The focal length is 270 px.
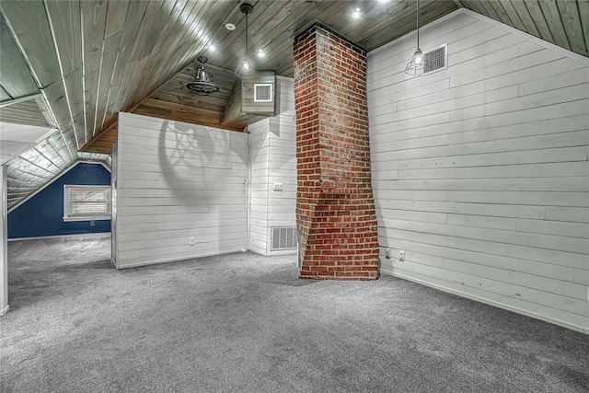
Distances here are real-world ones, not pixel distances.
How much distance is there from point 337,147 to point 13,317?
10.9 ft

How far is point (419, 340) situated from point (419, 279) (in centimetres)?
130

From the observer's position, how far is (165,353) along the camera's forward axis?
173cm

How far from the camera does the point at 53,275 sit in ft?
10.9

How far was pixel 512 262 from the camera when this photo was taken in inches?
96.0

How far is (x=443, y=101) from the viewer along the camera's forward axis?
288 centimetres

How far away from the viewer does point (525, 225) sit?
2.37 m

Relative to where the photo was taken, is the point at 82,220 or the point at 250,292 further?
the point at 82,220

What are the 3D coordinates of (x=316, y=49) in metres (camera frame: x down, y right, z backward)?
(-1.67, 0.25, -3.09)

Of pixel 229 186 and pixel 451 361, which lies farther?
pixel 229 186

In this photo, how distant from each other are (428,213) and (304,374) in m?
2.20

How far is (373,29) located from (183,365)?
143 inches

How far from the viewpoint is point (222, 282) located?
3.11 m

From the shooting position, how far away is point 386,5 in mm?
2732

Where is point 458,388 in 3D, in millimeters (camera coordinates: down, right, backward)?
(1027, 877, -1452)

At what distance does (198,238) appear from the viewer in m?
4.32

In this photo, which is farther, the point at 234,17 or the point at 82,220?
the point at 82,220

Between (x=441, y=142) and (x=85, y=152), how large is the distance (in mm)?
6594

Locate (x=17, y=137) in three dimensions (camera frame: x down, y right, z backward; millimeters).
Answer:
(-379, -1779, -1750)

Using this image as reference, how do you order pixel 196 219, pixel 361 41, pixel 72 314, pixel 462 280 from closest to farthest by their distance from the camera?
pixel 72 314, pixel 462 280, pixel 361 41, pixel 196 219

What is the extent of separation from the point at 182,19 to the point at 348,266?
113 inches

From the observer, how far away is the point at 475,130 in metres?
2.66

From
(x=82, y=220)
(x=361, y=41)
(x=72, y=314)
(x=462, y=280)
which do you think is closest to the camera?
(x=72, y=314)
